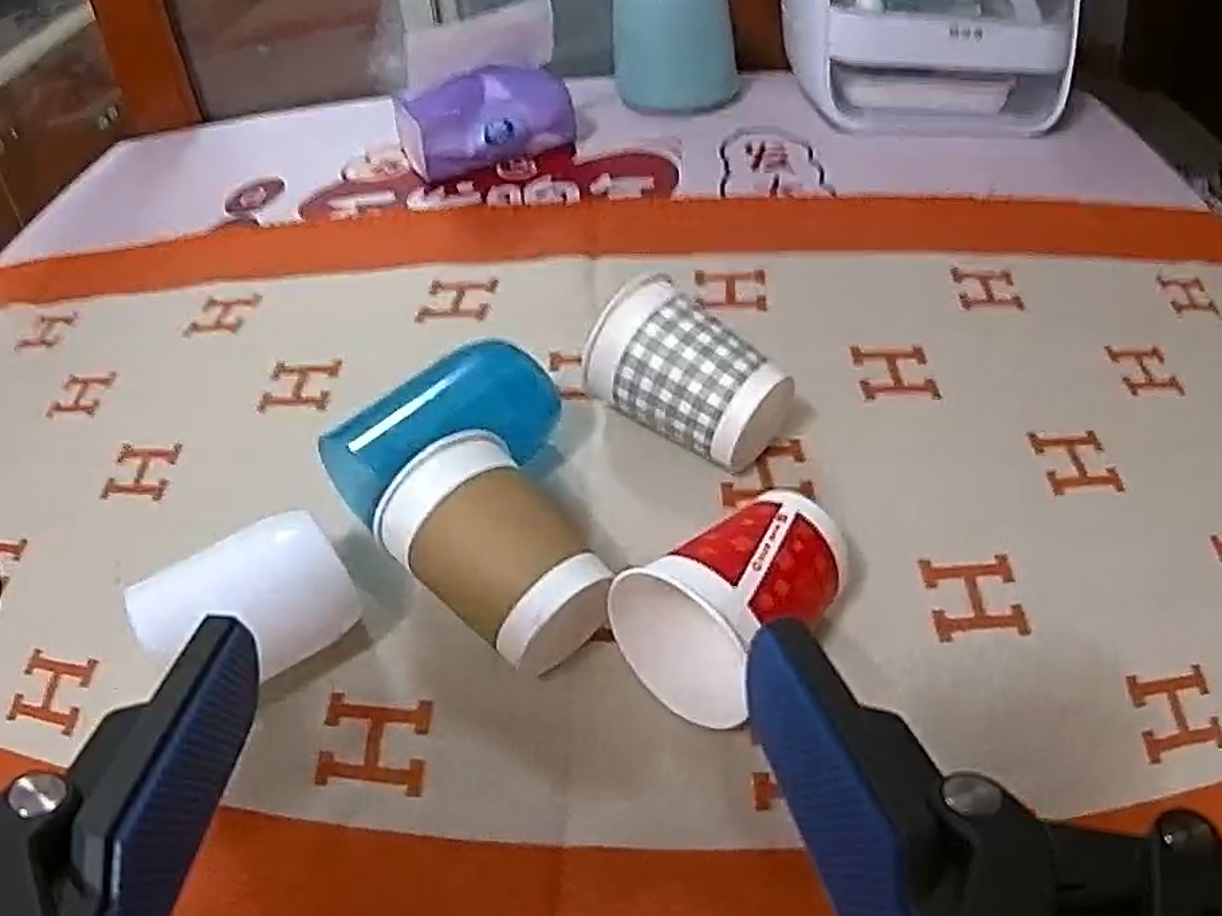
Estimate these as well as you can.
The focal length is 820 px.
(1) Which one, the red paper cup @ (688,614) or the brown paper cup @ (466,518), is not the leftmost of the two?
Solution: The red paper cup.
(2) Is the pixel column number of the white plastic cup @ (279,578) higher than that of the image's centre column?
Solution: No.
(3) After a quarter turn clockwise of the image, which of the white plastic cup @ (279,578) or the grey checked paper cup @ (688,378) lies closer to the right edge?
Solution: The grey checked paper cup.
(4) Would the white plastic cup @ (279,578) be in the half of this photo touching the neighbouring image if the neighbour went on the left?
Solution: Yes.
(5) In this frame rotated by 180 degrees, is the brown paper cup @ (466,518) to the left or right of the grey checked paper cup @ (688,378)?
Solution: Right.
